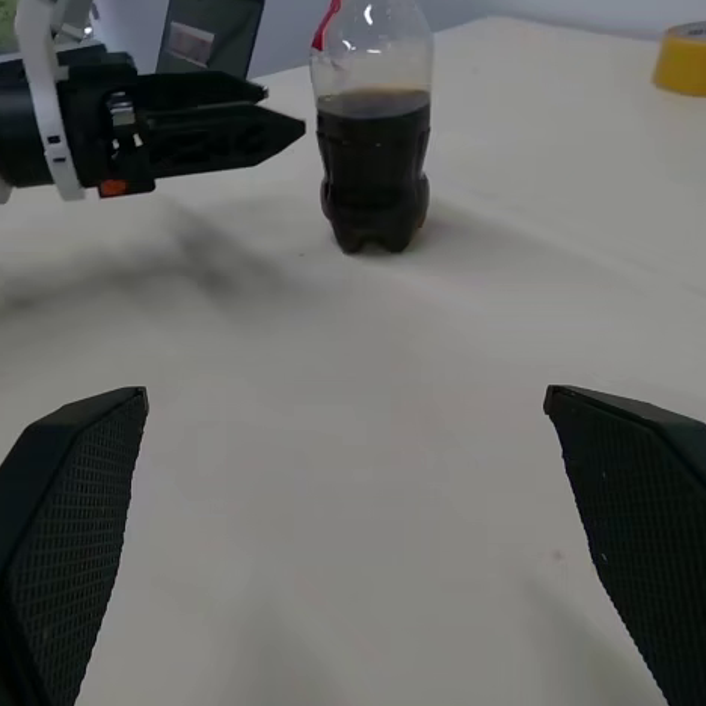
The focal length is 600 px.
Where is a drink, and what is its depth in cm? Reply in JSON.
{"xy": [373, 130], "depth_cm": 27.9}
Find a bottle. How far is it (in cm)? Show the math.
Pixel: (373, 50)
Endpoints: (319, 119), (429, 119)
Apparent span = 429 - 319 = 110 px
Actual span ≈ 5.4 cm
Distance = focal length * actual span / apparent span = 600 * 5.4 / 110 = 29.5 cm
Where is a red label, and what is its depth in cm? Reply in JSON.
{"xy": [316, 42], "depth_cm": 27.4}
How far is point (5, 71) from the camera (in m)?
0.267
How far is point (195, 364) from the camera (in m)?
0.271
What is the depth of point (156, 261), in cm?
35.9
